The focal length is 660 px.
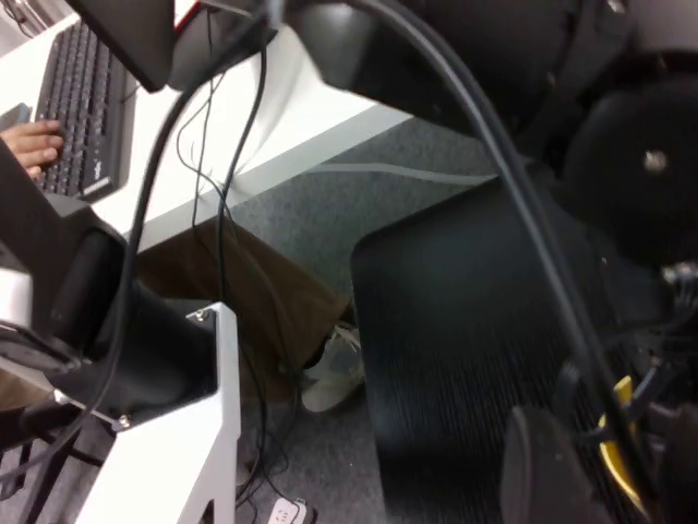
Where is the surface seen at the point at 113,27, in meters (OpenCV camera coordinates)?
(-0.202, -0.217, 0.592)

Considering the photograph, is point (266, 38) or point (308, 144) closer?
point (308, 144)

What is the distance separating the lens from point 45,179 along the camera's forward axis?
0.791m

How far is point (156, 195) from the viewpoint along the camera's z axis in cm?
70.9

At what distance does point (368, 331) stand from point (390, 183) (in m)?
0.968

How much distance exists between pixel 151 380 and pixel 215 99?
42.2 cm

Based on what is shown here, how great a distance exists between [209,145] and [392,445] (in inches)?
14.72

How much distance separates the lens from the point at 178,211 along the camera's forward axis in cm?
68.6

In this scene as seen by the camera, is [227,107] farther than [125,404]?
Yes

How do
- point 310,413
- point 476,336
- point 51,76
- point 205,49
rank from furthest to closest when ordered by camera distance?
1. point 310,413
2. point 51,76
3. point 205,49
4. point 476,336

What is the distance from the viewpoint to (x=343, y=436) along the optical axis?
1263 millimetres

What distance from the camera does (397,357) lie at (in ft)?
1.928

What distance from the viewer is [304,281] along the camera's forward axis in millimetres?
1113

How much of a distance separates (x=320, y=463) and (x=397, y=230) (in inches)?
28.68

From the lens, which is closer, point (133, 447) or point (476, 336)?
point (133, 447)

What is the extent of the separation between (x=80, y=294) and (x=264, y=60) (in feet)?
1.403

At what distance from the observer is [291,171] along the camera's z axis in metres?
0.673

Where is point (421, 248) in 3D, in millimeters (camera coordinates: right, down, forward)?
(78, -22, 641)

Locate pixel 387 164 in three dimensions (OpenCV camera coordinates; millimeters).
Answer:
(112, -258, 1586)

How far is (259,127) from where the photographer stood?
0.692 m

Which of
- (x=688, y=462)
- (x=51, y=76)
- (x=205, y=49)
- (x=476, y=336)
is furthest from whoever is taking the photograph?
(x=51, y=76)

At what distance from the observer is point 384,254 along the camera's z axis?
657mm

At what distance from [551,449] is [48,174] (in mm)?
811
